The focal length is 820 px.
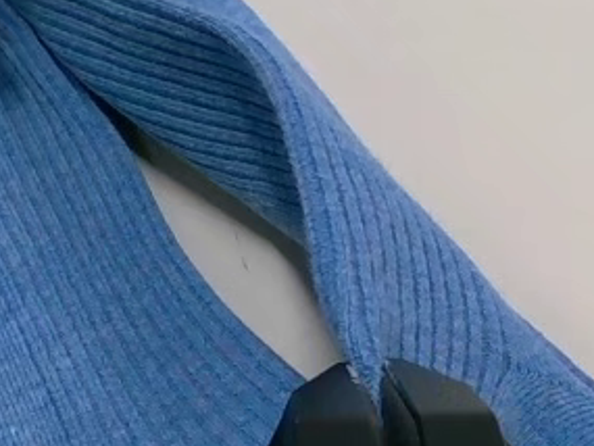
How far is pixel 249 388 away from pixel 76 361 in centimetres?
3.0

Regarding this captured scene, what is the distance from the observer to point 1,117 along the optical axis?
17.2 centimetres

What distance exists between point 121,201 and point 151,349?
3.4 cm

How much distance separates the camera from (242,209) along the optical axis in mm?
171

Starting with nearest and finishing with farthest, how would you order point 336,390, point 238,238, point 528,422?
point 336,390 → point 528,422 → point 238,238

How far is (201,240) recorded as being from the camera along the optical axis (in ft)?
0.54

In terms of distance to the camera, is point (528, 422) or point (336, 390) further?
point (528, 422)

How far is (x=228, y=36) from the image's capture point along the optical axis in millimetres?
156

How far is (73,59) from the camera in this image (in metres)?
0.18

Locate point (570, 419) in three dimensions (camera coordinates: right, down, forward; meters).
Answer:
(0.045, 0.033, 0.131)

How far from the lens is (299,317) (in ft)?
0.51

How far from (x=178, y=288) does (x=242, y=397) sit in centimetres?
2.6

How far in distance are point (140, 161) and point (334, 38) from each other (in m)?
0.07

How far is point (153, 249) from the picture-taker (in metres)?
0.15

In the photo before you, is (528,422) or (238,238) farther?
(238,238)

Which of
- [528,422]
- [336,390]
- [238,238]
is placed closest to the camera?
[336,390]

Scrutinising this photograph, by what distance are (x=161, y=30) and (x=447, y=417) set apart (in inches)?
4.49

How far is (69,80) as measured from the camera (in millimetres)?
178

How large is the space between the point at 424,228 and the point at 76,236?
6.5cm

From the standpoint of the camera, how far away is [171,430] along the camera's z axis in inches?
5.12

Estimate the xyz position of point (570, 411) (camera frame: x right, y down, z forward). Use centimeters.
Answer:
(4.5, 3.1, 13.2)

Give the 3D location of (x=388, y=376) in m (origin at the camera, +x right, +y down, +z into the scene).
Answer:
(0.010, 0.017, 0.089)
